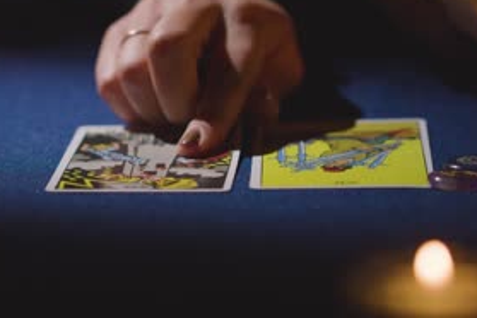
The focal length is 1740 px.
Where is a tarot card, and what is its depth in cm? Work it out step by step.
Position in the image: (137, 164)
Opposite edges: (62, 159), (235, 171)
Span in pixels = sqrt((235 - 62)^2 + (171 - 159)^2) = 173 px
Real span: about 6.9 cm
Depth = focal length * real span / span in pixels = 1740 * 6.9 / 173 = 69.4 cm
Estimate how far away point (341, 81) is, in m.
0.826
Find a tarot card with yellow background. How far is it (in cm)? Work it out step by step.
Position in the image: (351, 158)
Opposite edges: (252, 171), (429, 149)
Span in pixels = sqrt((429 - 252)^2 + (171 - 149)^2) = 178 px
Real span: about 7.2 cm
Depth = focal length * real span / span in pixels = 1740 * 7.2 / 178 = 70.4 cm
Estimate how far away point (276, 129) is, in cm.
74.3
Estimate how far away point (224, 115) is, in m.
0.720
